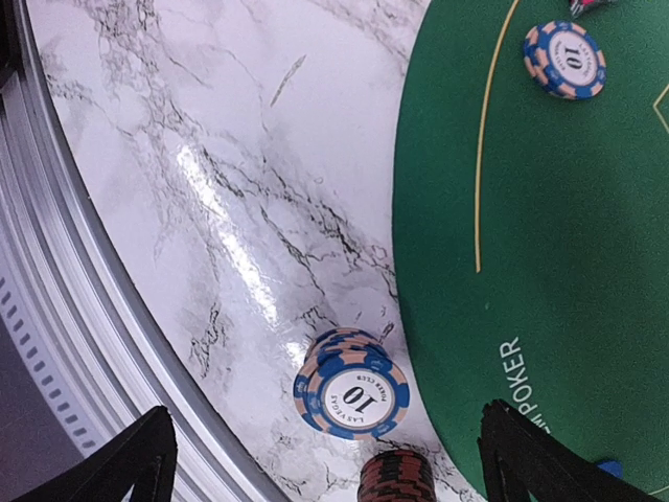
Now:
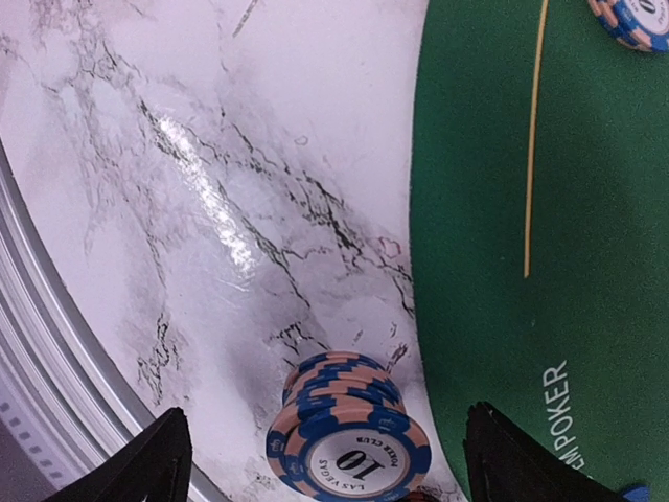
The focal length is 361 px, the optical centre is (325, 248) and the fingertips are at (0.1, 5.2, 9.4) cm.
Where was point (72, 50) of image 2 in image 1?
[144, 104]
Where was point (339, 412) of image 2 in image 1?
[344, 356]
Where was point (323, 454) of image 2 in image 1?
[334, 390]
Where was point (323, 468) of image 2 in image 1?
[334, 402]
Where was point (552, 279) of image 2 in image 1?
[499, 273]
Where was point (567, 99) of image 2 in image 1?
[506, 142]
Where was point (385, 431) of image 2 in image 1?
[375, 370]
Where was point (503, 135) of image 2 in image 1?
[456, 172]
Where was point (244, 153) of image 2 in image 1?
[279, 188]
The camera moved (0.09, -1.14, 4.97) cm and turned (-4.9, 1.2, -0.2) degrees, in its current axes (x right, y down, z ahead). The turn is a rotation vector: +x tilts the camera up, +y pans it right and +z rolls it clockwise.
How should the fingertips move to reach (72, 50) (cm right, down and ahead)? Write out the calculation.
Match in image 1: (144, 104)
Lens distortion: too large to triangulate
Depth ~ 9.9 cm
Right of the camera ~ -9.7 cm
Down from the camera ~ -7.5 cm
From the fingertips = (right, down, depth) - fingertips = (-9.7, -7.5, 9.9) - (0.1, 5.2, 9.4) = (-9.8, -12.7, 0.5) cm
Between the fingers? no
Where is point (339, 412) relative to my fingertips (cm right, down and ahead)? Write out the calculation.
Match in image 1: (344, 356)
Lens distortion: too large to triangulate
Depth ~ 8.2 cm
Right of the camera ~ 0.3 cm
Down from the camera ~ 4.0 cm
From the fingertips = (right, down, depth) - fingertips = (0.3, 4.0, 8.2) - (0.1, 5.2, 9.4) = (0.2, -1.2, -1.2) cm
Between the fingers? maybe
